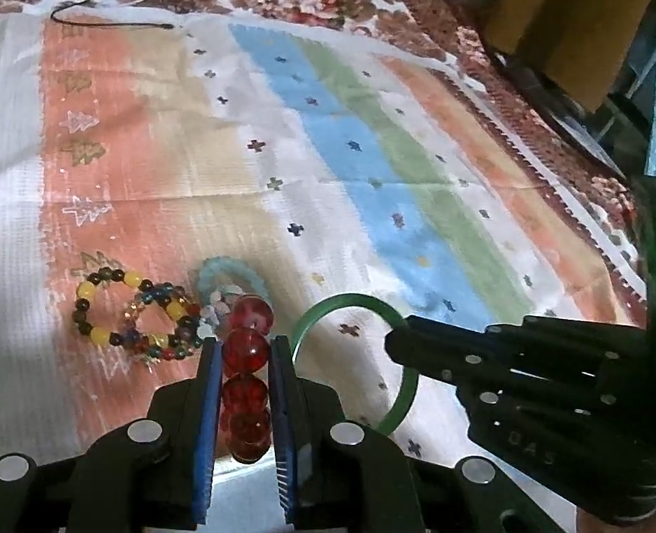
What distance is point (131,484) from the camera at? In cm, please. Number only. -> 6
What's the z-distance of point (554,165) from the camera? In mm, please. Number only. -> 906
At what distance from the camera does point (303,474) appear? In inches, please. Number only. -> 3
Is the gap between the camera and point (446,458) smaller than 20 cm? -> no
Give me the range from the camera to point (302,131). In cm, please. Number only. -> 51
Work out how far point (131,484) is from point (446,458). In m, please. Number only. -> 0.31
